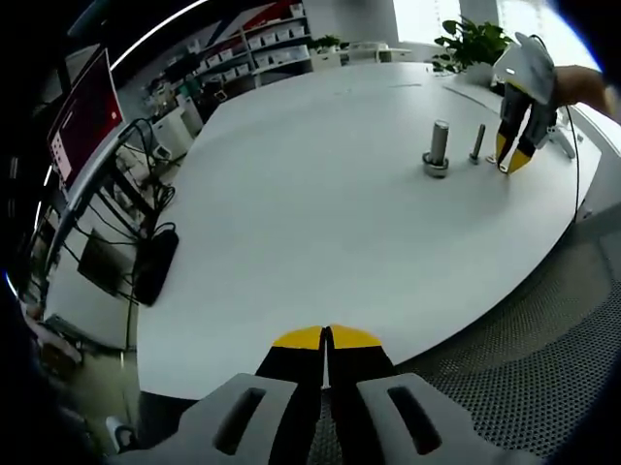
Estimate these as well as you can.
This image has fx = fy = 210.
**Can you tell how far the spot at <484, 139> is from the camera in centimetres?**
25.0 cm

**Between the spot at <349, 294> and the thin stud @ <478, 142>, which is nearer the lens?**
the spot at <349, 294>

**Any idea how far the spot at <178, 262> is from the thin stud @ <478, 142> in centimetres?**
43.5 cm

